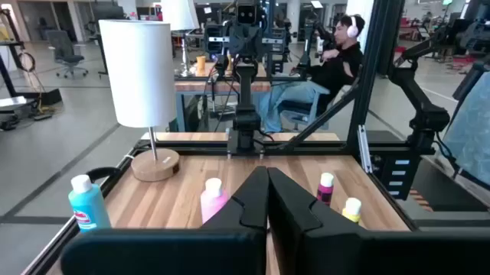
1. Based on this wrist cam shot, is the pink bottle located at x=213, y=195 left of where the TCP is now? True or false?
true
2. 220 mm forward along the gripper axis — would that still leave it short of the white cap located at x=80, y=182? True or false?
true
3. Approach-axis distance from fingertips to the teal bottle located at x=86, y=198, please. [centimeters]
27.0 cm
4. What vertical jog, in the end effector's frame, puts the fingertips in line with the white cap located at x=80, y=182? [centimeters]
15.9 cm down
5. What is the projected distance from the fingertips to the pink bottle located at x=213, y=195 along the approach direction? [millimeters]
265 mm
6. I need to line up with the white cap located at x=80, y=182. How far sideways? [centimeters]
29.8 cm to the left
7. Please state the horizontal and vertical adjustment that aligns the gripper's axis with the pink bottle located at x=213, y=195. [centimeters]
6.7 cm to the left, 17.7 cm down
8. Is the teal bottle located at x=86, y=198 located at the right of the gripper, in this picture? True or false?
false
